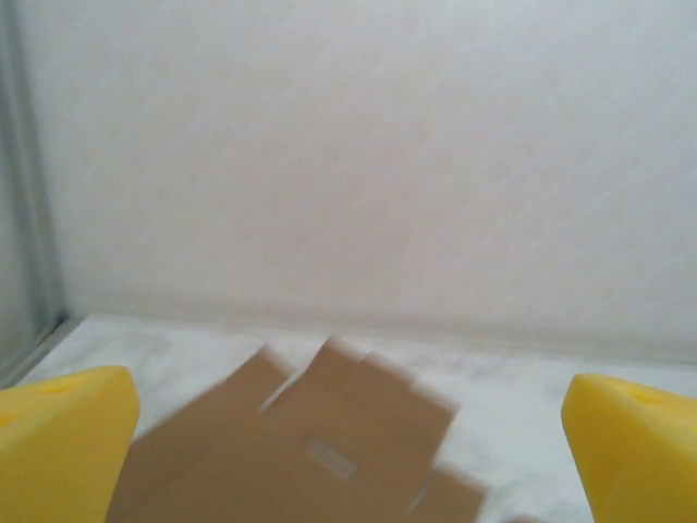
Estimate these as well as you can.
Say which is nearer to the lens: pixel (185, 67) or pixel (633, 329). pixel (185, 67)
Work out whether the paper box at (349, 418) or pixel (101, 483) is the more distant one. the paper box at (349, 418)
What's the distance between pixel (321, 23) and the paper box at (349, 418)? ~39.7 cm
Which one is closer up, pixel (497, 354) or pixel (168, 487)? pixel (168, 487)
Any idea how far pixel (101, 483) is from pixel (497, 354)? ~54.0 cm
